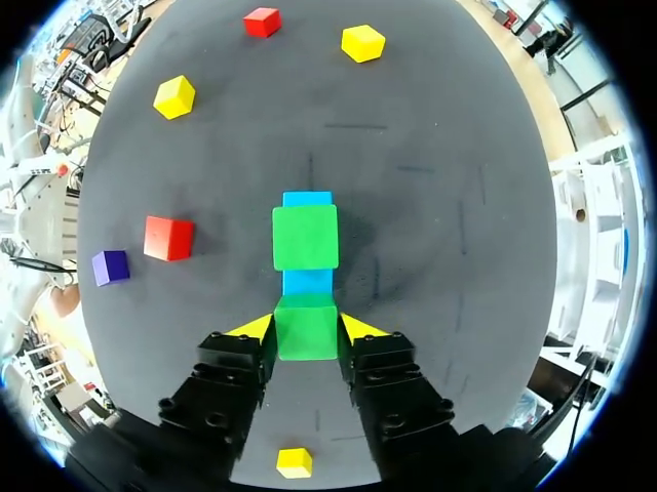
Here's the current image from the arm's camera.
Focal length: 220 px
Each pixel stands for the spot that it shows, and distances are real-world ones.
### Now find how far point (386, 72) is from point (169, 336). Answer in a sentence.
The distance of point (169, 336) from point (386, 72) is about 33.2 cm.

### Point (353, 216): less than 8 cm from camera? (yes/no)
No

### For the log: distance between point (422, 231) and point (264, 178)? Answer in a sentence.
From point (422, 231) to point (264, 178) it is 12.9 cm.

### Quick one: depth of point (386, 72)? Answer in a sentence.
The camera is separated from point (386, 72) by 15.8 cm.

